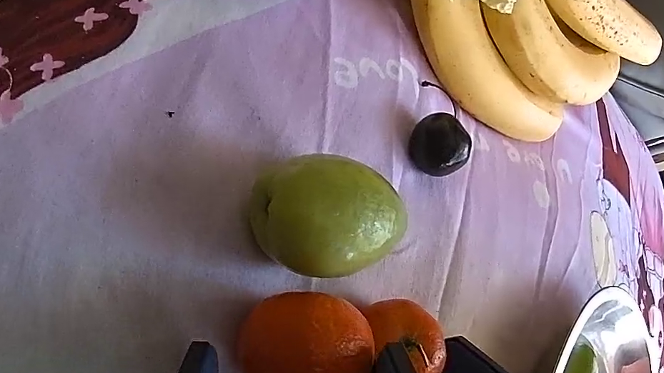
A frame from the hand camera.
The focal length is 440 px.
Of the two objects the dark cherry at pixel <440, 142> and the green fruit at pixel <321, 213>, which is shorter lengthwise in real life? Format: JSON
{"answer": "dark cherry"}
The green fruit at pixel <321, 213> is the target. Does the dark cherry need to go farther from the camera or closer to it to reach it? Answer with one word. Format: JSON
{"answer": "closer"}
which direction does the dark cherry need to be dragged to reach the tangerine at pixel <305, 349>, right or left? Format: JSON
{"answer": "left"}
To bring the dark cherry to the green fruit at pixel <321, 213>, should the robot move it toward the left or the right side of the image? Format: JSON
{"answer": "left"}
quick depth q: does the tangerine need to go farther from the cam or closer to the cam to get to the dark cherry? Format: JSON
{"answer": "farther"}
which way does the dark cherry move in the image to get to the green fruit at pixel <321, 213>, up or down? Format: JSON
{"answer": "down"}
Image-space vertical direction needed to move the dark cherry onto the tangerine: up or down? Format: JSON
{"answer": "down"}
